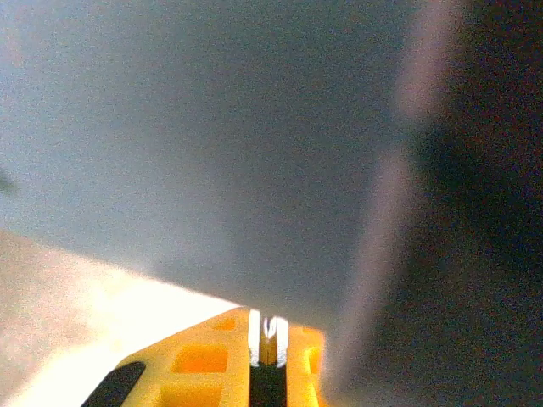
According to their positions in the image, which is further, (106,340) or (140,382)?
(106,340)

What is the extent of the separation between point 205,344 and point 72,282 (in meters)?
0.038

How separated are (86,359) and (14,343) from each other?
0.028 m

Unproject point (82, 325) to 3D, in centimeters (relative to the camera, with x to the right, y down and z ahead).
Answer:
(-4.9, 3.2, 8.9)

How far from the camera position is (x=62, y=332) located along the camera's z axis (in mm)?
82

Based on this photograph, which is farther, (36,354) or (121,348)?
(121,348)

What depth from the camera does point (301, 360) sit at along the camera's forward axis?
0.212ft

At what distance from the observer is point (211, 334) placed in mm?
75

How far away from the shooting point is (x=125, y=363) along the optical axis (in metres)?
0.063

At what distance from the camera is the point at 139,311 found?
11.5cm

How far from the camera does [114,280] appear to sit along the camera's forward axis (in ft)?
0.322

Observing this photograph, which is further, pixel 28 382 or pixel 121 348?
pixel 121 348

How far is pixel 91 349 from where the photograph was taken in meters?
0.095

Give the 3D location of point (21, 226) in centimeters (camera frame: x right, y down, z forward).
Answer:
(-4.8, 0.4, 6.5)

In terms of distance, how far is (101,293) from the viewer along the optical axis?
0.307 ft

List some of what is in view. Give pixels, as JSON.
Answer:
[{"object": "blurred box wall", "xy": [213, 153]}]
